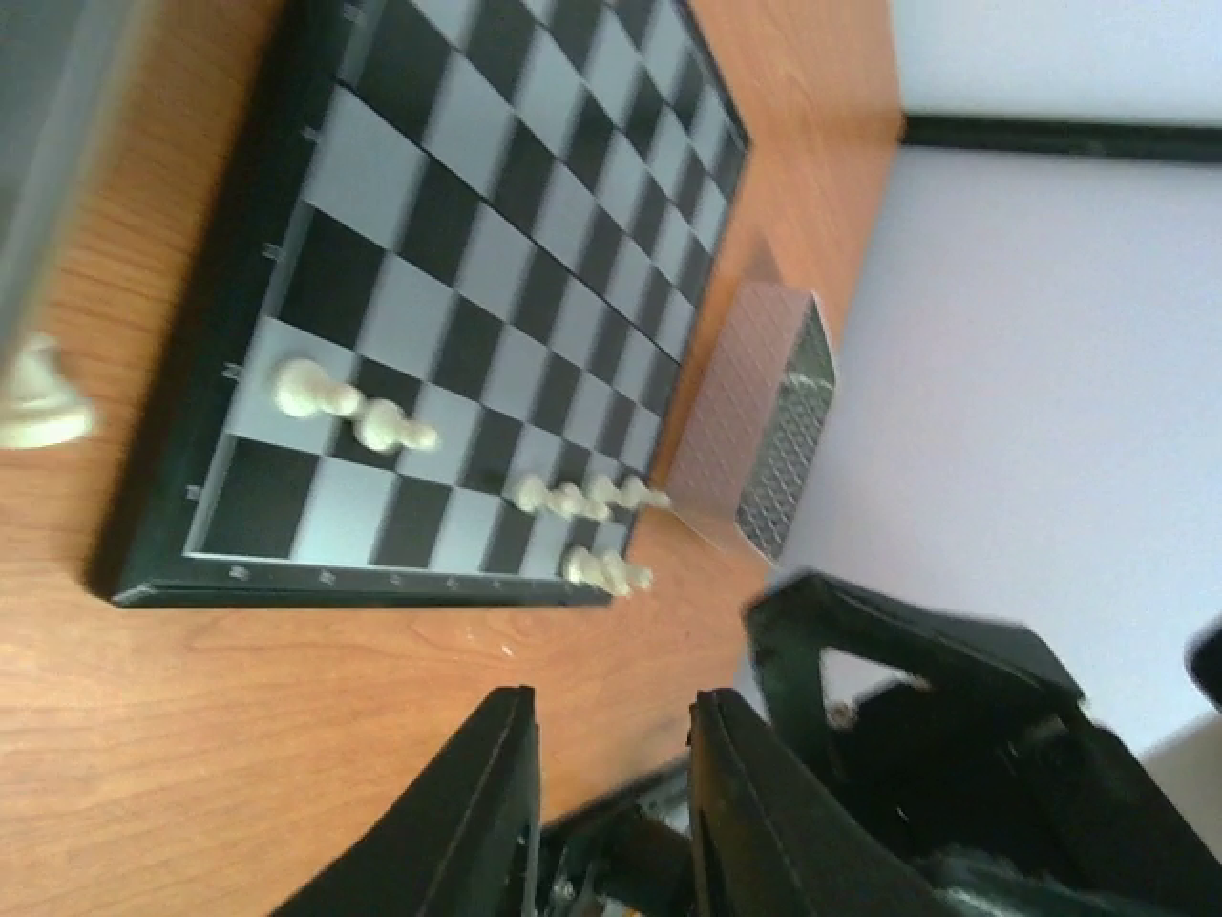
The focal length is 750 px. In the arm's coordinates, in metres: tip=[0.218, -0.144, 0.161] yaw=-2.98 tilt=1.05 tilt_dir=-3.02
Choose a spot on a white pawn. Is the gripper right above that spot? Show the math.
White pawn: at (302, 390)
Going straight down, the gripper lands at: (25, 465)
Error right in the picture ≈ 0.058 m
Error up in the picture ≈ 0.003 m
Picture right, in the arm's axes = (cos(yaw), sin(yaw)) = (cos(-2.98), sin(-2.98)) = (-0.987, -0.161)
Picture up, in the arm's axes = (-sin(yaw), cos(yaw)) = (0.161, -0.987)
Move = error right × picture right + error up × picture up = 0.058 × (-0.987, -0.161) + 0.003 × (0.161, -0.987) = (-0.057, -0.012) m
Goal = tip + move = (0.218, -0.144) + (-0.057, -0.012) = (0.161, -0.156) m
Length of the move = √((-0.057)² + (-0.012)²) = 0.058 m
Lined up (within 0.02 m)? 0.058 ≥ 0.02, so no
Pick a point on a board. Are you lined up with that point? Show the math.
Board: at (478, 195)
Going straight down, the gripper lands at: (25, 465)
Error right in the picture ≈ 0.143 m
Error up in the picture ≈ 0.043 m
Picture right, in the arm's axes = (cos(yaw), sin(yaw)) = (cos(-2.98), sin(-2.98)) = (-0.987, -0.161)
Picture up, in the arm's axes = (-sin(yaw), cos(yaw)) = (0.161, -0.987)
Move = error right × picture right + error up × picture up = 0.143 × (-0.987, -0.161) + 0.043 × (0.161, -0.987) = (-0.134, -0.065) m
Goal = tip + move = (0.218, -0.144) + (-0.134, -0.065) = (0.084, -0.209) m
Length of the move = √((-0.134)² + (-0.065)²) = 0.149 m
Lined up (within 0.02 m)? 0.149 ≥ 0.02, so no
